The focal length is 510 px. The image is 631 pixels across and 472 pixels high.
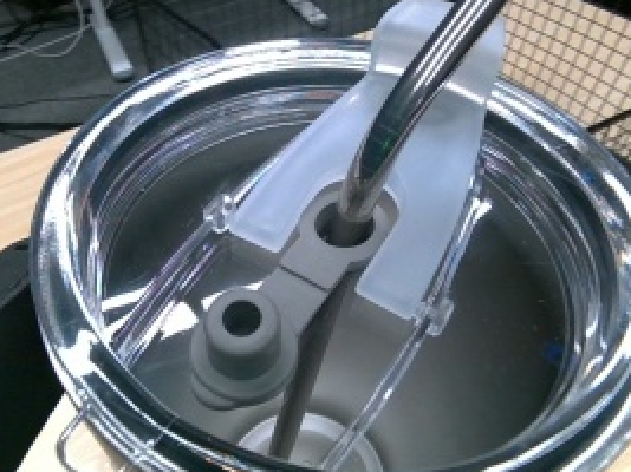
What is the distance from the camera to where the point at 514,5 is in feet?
2.089

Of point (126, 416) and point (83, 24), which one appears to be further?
point (83, 24)

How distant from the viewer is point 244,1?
2006mm

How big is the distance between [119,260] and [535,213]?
0.079 m

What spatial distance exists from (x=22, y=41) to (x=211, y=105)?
84.19 inches

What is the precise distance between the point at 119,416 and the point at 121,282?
3.7 centimetres

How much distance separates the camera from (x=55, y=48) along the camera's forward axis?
179.1 centimetres

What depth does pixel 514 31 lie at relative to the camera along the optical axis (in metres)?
0.593

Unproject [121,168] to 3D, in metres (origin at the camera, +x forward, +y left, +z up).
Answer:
(0.094, 0.037, 0.013)

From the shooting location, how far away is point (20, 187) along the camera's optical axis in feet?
1.359

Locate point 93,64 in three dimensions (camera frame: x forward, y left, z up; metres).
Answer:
(1.719, 0.772, 0.595)

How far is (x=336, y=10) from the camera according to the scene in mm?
1983

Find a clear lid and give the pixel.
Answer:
(138, 178)

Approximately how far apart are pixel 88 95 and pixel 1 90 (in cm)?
31.0

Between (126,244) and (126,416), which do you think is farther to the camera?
(126,244)

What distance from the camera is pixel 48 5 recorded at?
1.878m

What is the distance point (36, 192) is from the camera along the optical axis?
411 millimetres

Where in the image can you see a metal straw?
(443, 57)
